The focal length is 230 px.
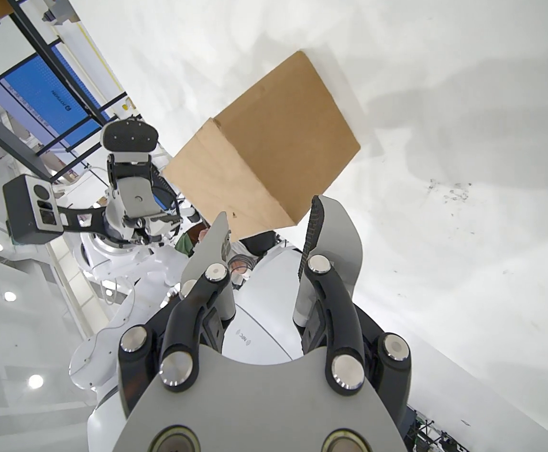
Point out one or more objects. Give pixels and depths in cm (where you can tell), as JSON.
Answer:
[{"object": "blue panel", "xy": [37, 81]}, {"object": "counter", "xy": [456, 110], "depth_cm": 10.0}]

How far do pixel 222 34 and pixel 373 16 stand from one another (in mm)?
125

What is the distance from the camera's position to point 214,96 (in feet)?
0.799

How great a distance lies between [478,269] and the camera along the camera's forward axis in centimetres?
16.7

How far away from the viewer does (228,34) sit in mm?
161

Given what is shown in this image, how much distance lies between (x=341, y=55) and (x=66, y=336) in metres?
5.093

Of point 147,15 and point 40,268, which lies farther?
point 40,268

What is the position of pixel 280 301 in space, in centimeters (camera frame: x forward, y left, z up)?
(52.0, -1.1, -16.7)

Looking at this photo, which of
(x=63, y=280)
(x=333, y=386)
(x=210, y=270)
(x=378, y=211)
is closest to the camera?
(x=333, y=386)

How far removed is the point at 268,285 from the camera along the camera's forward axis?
548mm

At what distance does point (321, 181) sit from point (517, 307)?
187 mm

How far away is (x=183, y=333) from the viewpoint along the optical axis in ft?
0.217

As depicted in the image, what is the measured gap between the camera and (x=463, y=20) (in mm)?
74

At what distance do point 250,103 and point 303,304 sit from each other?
0.103 m

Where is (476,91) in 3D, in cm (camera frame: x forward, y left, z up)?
(8.8, -8.8, 5.8)

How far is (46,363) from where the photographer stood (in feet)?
10.252

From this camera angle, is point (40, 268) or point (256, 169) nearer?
point (256, 169)

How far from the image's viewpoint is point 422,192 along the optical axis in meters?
0.151
